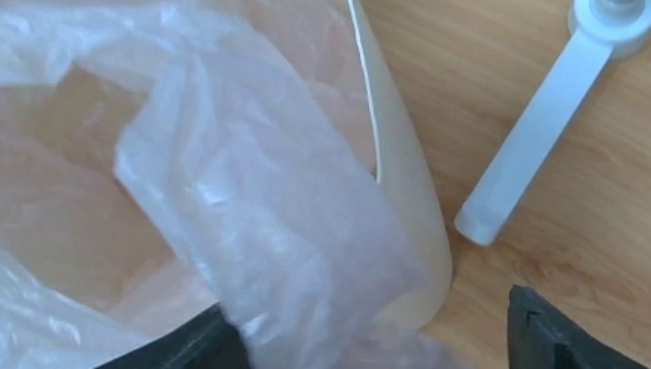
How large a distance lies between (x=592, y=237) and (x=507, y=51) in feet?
0.491

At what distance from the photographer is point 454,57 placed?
479 millimetres

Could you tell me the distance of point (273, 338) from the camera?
0.124 m

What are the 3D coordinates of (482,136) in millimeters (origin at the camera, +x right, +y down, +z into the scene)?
(114, -34, 457)

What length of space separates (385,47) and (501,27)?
0.291ft

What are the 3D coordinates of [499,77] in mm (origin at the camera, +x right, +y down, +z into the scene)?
(128, -78, 464)

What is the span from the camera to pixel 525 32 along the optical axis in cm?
46.6

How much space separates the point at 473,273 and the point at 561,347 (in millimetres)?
344

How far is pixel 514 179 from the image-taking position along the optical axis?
42.0 centimetres

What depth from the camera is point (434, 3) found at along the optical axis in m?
0.496

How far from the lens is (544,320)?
0.113 metres

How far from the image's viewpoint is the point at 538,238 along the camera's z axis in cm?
42.6

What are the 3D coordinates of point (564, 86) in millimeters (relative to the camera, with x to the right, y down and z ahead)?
(163, -66, 425)

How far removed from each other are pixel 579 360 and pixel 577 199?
0.359 metres

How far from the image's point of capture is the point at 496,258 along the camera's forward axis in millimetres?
431

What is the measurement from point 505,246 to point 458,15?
18.0 cm

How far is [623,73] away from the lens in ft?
1.427
